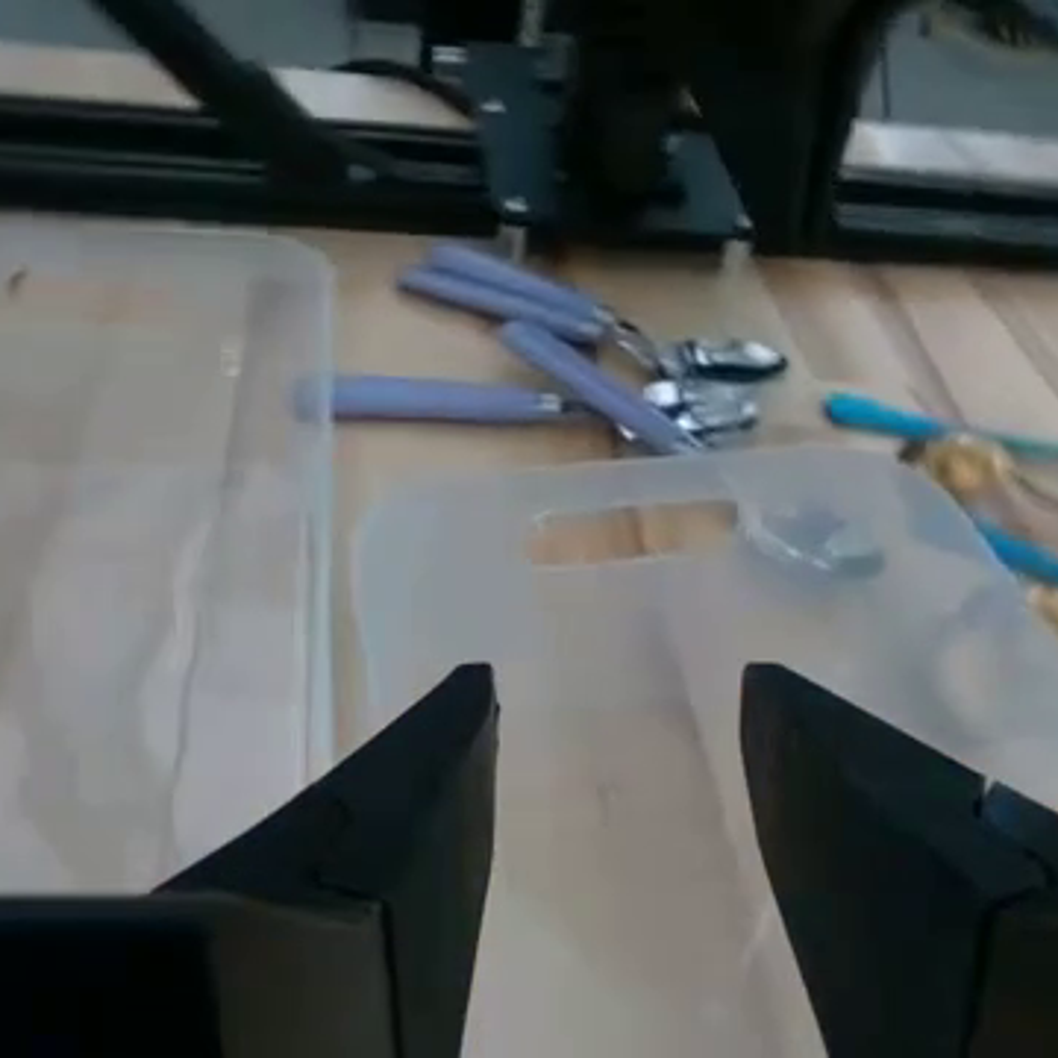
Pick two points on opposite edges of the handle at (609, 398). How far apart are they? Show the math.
True size ≈ 9.1 cm
Edges: (505, 324), (685, 452)
Apparent size = √((685 − 505)² + (452 − 324)²) = 221 px
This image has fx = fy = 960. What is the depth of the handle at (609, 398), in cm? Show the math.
Depth = focal length × true size ÷ apparent size = 960 × 9.1 ÷ 221 = 39.5 cm
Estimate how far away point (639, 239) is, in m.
0.454
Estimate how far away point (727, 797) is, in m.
0.261
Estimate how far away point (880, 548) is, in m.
0.343
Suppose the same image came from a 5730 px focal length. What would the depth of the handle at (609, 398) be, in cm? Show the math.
Depth = focal length × true size ÷ apparent size = 5730 × 9.1 ÷ 221 = 235.9 cm
